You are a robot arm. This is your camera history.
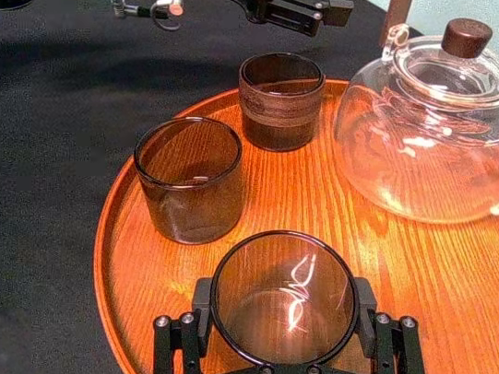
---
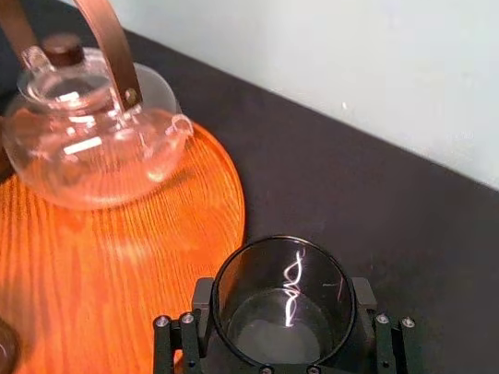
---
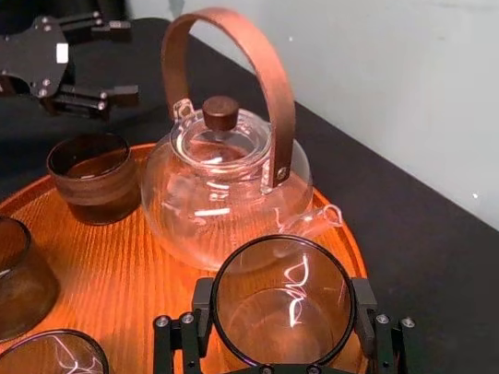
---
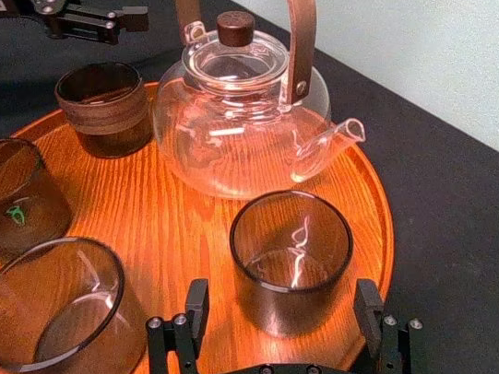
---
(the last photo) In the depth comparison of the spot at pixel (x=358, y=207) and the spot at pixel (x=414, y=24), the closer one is the spot at pixel (x=358, y=207).
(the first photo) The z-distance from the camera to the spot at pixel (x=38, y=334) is 0.211 m.
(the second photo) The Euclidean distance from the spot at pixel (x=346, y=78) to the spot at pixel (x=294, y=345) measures 0.270 m.
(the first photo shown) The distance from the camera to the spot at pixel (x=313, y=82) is 0.313 m.
